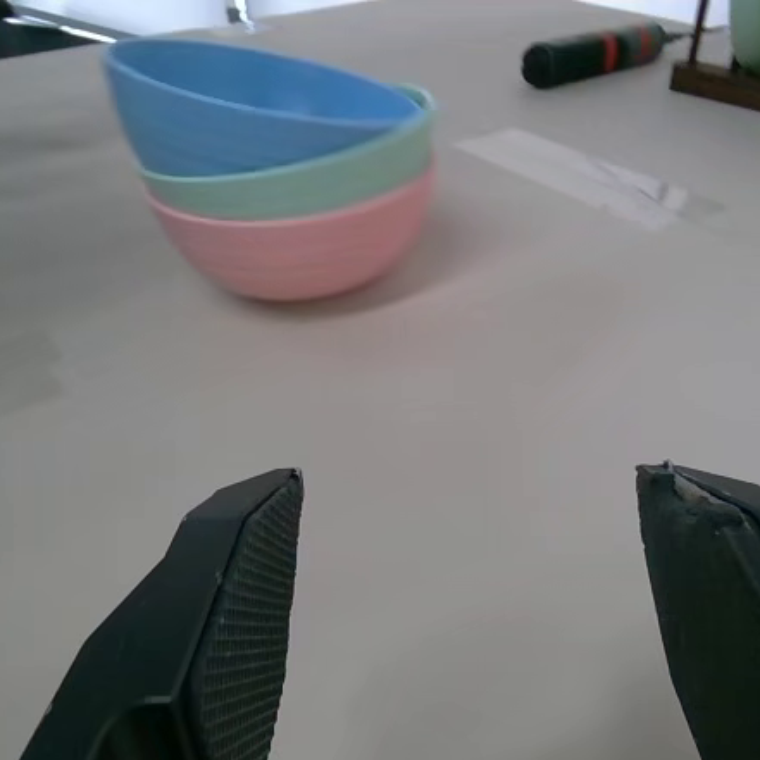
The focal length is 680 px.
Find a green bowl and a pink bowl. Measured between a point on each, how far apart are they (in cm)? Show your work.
Green bowl: at (323, 185), depth ≈ 25.8 cm
Pink bowl: at (311, 257), depth ≈ 27.8 cm
Difference across the image ≈ 2.4 cm
Depth difference = 27.8 - 25.8 = 2.0 cm
Total distance = √(difference across the image² + depth difference²) = √(2.4² + 2.0²) = 3.1 cm
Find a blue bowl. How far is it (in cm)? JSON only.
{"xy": [204, 107], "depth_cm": 24.8}
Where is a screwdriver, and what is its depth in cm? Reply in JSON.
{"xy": [602, 52], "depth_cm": 56.5}
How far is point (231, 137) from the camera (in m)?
0.251
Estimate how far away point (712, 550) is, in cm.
7.5
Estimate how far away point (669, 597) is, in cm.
8.9
